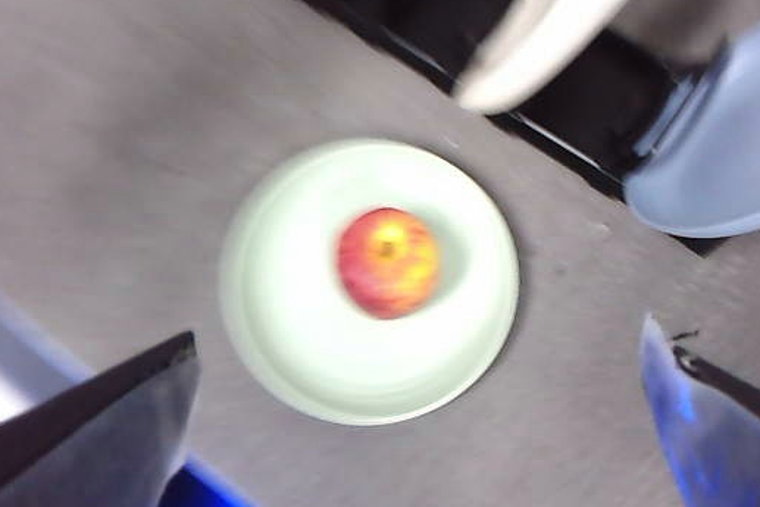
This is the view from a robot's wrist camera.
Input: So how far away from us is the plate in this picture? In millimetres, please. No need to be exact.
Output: 469
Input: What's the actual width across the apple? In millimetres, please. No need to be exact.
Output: 65
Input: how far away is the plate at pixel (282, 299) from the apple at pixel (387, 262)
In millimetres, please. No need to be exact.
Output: 100
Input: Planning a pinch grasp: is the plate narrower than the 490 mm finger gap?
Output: Yes
